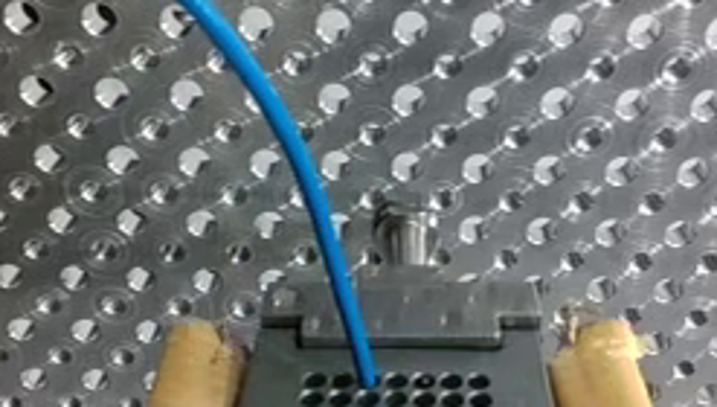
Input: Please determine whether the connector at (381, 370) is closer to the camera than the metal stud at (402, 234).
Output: yes
